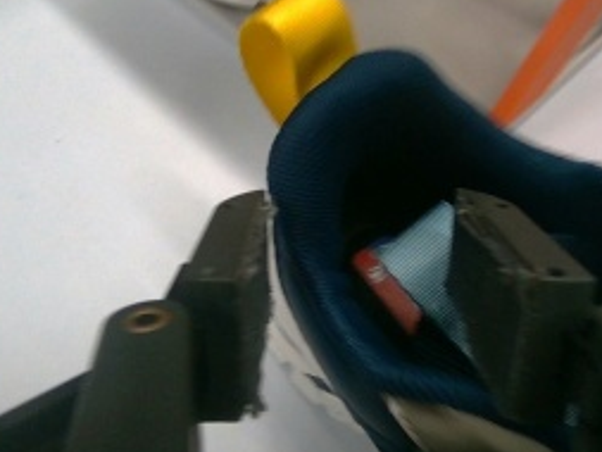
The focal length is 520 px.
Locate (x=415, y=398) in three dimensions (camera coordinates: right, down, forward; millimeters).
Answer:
(19, 29, 87)

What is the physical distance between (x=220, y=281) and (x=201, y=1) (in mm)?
235

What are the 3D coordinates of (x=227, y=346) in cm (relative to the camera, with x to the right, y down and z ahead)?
(-1.0, 1.6, 7.1)

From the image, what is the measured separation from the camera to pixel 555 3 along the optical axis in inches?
9.69

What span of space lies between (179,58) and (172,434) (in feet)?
0.781

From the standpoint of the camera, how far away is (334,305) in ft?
0.320

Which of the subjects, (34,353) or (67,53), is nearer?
(34,353)

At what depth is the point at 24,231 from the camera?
0.219 meters

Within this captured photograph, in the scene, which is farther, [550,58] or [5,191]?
[5,191]

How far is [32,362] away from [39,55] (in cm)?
16.4

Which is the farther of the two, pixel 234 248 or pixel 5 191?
pixel 5 191

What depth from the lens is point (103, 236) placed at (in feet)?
0.701

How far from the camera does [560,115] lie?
21.8 centimetres

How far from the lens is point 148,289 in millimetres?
201

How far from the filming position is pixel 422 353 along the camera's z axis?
0.098m

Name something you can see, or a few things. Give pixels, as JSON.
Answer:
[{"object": "shoe", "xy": [384, 191]}]

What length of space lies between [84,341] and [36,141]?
0.343ft

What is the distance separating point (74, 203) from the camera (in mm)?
223
